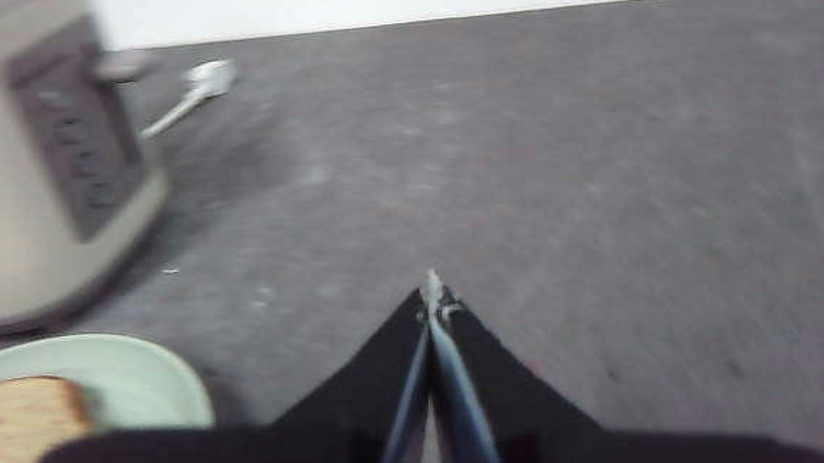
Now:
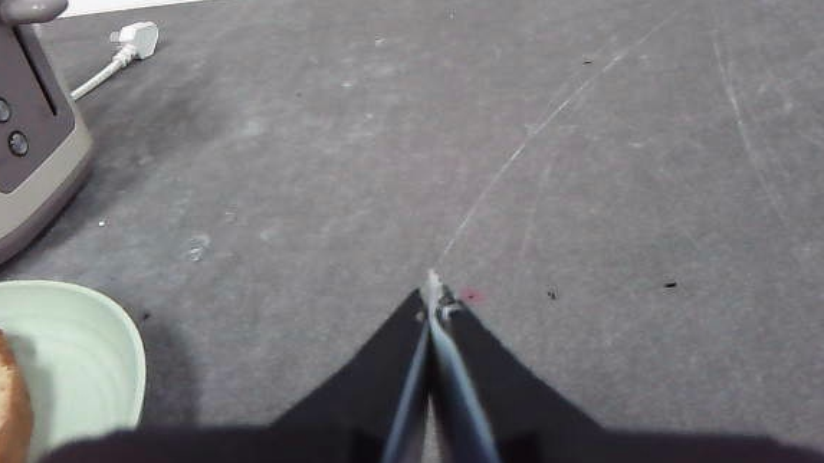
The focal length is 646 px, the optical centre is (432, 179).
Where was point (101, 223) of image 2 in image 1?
[170, 271]
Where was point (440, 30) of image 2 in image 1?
[502, 77]
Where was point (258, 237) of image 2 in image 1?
[319, 294]
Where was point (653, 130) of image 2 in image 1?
[720, 196]
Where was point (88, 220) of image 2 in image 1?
[158, 267]
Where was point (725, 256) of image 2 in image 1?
[794, 345]
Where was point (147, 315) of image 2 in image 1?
[212, 372]
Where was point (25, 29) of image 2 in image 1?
[109, 88]
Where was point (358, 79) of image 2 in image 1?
[422, 127]
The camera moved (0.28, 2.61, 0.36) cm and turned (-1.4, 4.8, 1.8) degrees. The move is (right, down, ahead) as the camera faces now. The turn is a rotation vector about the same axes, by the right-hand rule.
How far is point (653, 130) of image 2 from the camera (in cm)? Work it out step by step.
Same point in image 1: (720, 196)
Lens distortion: small
Corrected for the turn = (720, 196) rotated by (1.4, -4.8, -1.8) degrees = (657, 172)
Shift in y = 172 - 130 = 42 px
Pixels from centre = 172 - 179 = -7 px
Depth = (focal length * move down - pixels from centre * move ahead) / shift = (646 * 2.61 - (-7) * 0.36) / 42 = (1686.06 - (-2.52)) / 42 = 1688.58 / 42 = 40.2 cm
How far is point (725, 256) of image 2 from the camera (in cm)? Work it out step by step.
Same point in image 1: (794, 345)
Lens distortion: small
Corrected for the turn = (794, 345) rotated by (1.4, -4.8, -1.8) degrees = (729, 312)
Shift in y = 312 - 256 = 56 px
Pixels from centre = 312 - 179 = 133 px
Depth = (focal length * move down - pixels from centre * move ahead) / shift = (646 * 2.61 - 133 * 0.36) / 56 = (1686.06 - 47.88) / 56 = 1638.18 / 56 = 29.3 cm
